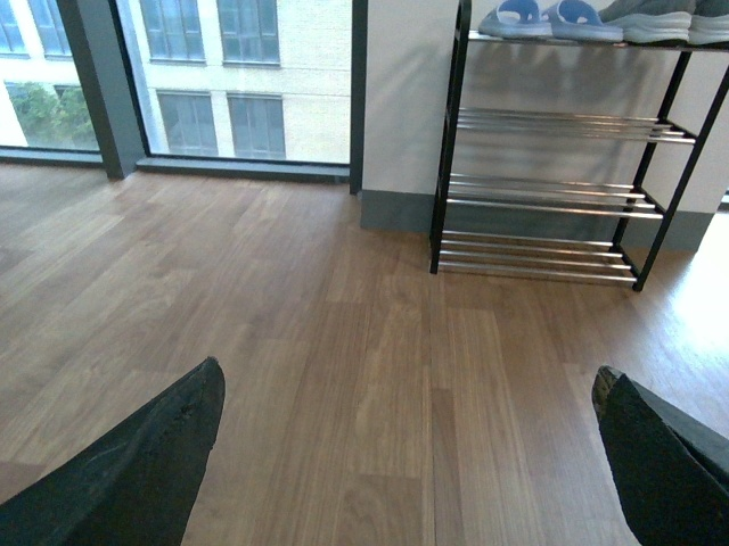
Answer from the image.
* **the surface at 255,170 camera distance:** 1628 mm
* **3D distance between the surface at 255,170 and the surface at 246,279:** 708 mm
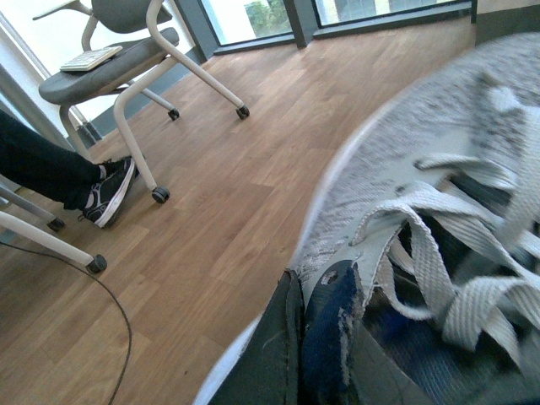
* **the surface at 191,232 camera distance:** 1012 mm
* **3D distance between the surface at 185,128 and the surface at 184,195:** 588 mm
